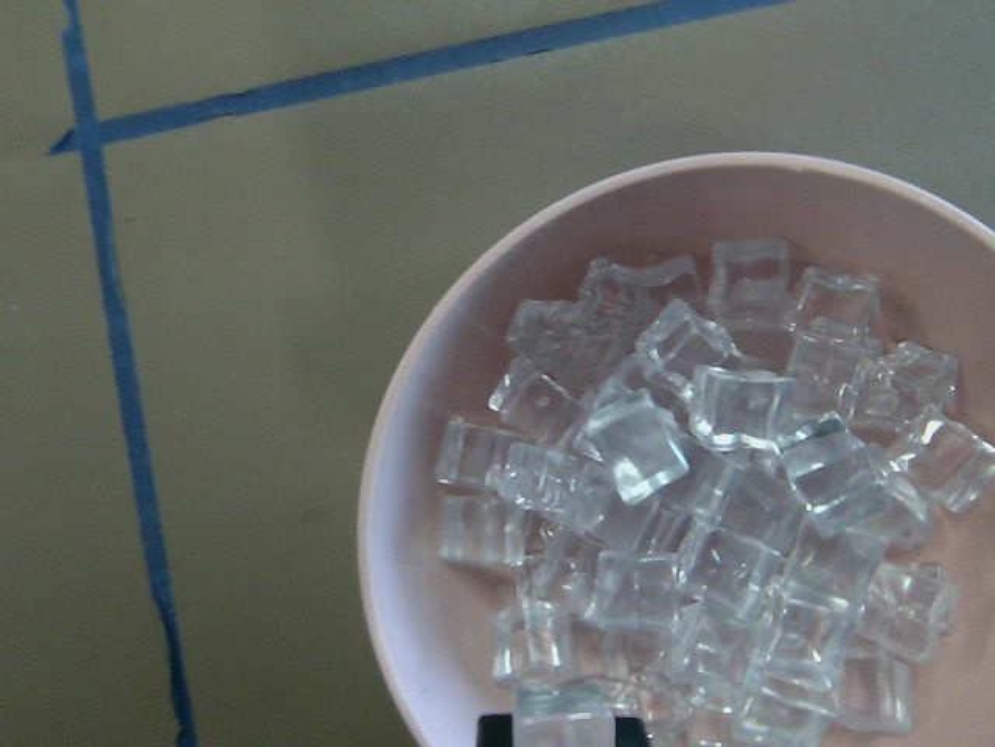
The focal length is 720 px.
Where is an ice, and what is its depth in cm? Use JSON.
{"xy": [737, 405], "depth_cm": 21.6}
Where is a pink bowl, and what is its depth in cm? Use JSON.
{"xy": [844, 217], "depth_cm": 19.8}
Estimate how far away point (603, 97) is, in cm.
28.4
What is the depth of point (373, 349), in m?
0.294
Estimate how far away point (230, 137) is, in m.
0.298
